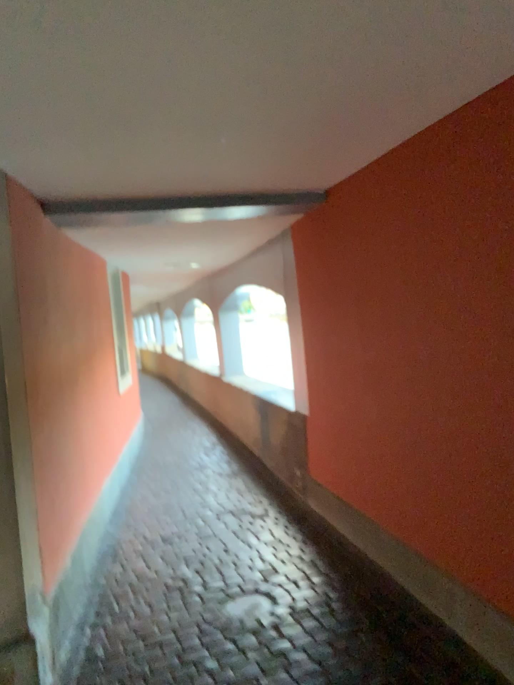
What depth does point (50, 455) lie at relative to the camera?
2768mm

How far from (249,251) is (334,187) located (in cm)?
150

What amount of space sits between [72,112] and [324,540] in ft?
8.98

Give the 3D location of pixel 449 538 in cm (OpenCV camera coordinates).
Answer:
(82, 85, 243)

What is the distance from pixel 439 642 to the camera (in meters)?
2.36

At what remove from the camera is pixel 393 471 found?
9.41 ft

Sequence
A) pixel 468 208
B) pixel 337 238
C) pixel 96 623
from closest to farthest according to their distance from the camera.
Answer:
pixel 468 208 < pixel 96 623 < pixel 337 238

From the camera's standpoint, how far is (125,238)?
11.9ft

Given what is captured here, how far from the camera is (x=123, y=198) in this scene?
2.84 meters

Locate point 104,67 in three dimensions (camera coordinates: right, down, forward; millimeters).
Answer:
(-384, -681, 1463)

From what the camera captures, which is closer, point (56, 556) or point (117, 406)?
point (56, 556)

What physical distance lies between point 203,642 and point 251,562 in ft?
2.48

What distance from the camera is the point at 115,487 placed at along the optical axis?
439 centimetres

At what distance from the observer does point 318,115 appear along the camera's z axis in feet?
6.48

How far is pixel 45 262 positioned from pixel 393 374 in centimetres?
178

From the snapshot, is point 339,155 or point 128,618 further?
point 128,618

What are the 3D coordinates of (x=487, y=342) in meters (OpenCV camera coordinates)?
(0.83, 0.03, 2.07)

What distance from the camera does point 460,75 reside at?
175 cm

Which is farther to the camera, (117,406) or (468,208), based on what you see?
(117,406)

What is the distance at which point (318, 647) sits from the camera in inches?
94.6

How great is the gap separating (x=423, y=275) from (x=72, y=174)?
1517 mm

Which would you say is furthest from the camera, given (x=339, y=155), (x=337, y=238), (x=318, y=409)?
(x=318, y=409)

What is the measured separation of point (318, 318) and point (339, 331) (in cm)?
34
